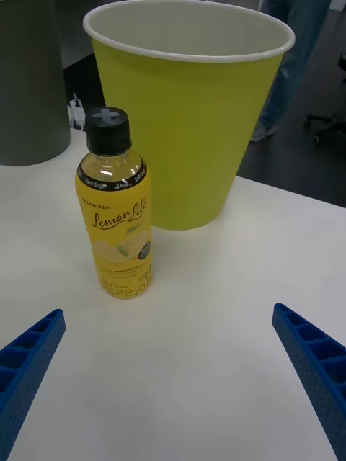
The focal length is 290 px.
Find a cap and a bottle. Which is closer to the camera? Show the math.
Cap: pixel (106, 132), depth ≈ 18.5 cm
Bottle: pixel (113, 189), depth ≈ 20.7 cm
Depths: 18.5 < 20.7
Answer: cap
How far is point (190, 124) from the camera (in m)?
0.267
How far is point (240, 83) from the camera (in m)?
0.240
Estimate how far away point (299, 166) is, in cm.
177.1
